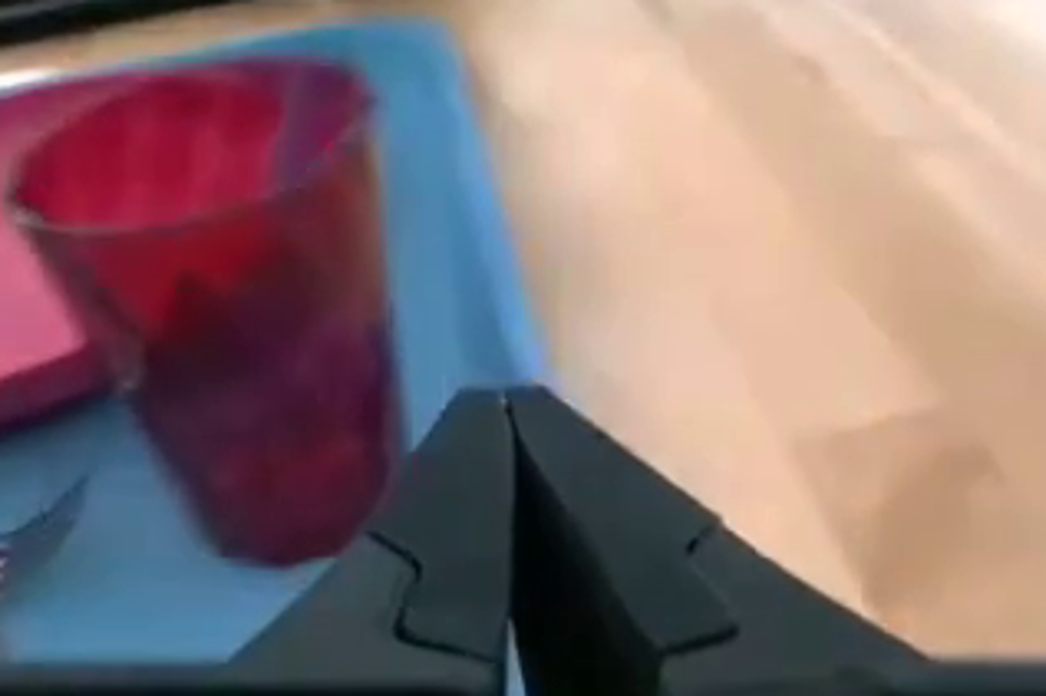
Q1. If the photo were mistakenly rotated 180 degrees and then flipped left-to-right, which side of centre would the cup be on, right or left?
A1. left

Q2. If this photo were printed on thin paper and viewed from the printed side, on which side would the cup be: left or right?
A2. left

